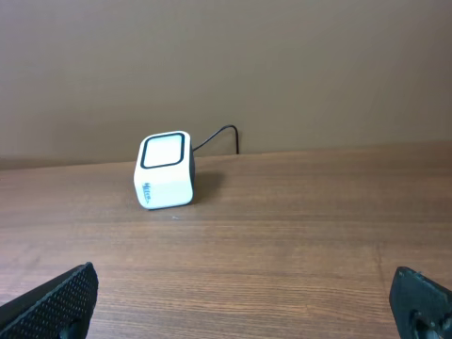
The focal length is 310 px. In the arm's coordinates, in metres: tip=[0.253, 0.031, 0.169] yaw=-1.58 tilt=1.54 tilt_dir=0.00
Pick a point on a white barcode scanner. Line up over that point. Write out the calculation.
White barcode scanner: at (164, 173)
Going straight down, the gripper lands: below the image
Offset right in the image ≈ -0.144 m
Offset up in the image ≈ 0.351 m
Image right, in the arm's axes = (cos(yaw), sin(yaw)) = (cos(-1.58), sin(-1.58)) = (-0.009, -1.000)
Image up, in the arm's axes = (-sin(yaw), cos(yaw)) = (1.000, -0.009)
Move = offset right × image right + offset up × image up = -0.144 × (-0.009, -1.000) + 0.351 × (1.000, -0.009) = (0.352, 0.141) m
Target = tip + move = (0.253, 0.031) + (0.352, 0.141) = (0.605, 0.172) m
Length of the move = √(0.352² + 0.141²) = 0.379 m
Lined up before moving (within 0.02 m)? 0.379 ≥ 0.02, so no
